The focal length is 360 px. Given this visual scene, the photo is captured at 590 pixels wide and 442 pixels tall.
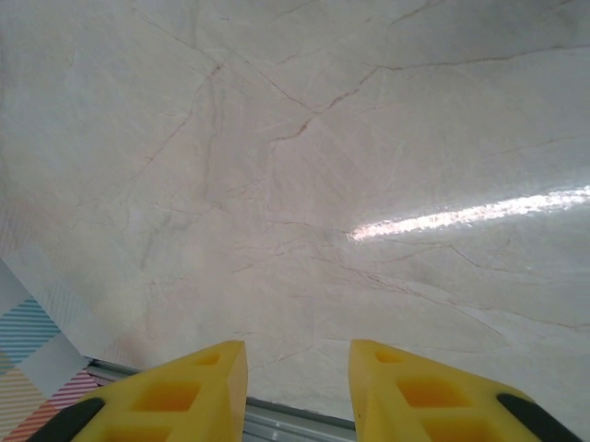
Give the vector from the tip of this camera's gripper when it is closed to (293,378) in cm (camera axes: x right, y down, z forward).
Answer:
(0.1, 9.8, 21.5)

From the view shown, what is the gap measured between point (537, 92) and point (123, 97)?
22.2 cm

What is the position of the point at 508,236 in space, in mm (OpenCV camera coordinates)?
(92, 6, 152)

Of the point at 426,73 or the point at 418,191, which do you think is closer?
the point at 426,73

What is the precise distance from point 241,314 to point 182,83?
0.594 ft

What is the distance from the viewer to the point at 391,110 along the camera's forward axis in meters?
0.150

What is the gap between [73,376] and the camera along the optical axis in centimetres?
69.5

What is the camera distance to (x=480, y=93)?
13.1cm

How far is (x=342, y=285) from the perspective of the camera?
0.219 meters

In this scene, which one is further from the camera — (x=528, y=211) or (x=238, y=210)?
(x=238, y=210)

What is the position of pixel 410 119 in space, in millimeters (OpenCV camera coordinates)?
(49, -42, 148)

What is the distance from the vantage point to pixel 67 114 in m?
0.273

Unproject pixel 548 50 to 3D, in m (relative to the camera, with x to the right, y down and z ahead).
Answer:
(0.083, -0.055, 0.115)

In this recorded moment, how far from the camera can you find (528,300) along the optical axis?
0.163 metres

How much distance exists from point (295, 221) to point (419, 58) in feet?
0.353

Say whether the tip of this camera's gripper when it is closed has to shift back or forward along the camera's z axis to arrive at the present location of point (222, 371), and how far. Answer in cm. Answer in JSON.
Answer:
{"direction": "back", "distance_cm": 2.0}

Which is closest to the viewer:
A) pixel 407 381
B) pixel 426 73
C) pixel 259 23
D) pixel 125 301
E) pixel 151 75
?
pixel 407 381

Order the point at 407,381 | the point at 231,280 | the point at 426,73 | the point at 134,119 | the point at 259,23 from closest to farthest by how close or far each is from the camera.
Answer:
the point at 407,381, the point at 426,73, the point at 259,23, the point at 134,119, the point at 231,280

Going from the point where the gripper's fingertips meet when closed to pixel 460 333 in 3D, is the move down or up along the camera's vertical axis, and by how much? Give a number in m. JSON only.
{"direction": "down", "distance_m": 0.025}

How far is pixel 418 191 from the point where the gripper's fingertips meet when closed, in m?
0.102

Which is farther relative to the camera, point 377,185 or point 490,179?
point 377,185

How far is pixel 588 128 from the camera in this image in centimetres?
12.0

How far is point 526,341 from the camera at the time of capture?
0.174 metres

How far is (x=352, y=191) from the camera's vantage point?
18.0 cm

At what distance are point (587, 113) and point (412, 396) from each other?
0.112m

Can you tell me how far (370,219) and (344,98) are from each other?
61 mm

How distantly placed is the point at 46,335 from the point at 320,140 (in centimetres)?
73.3
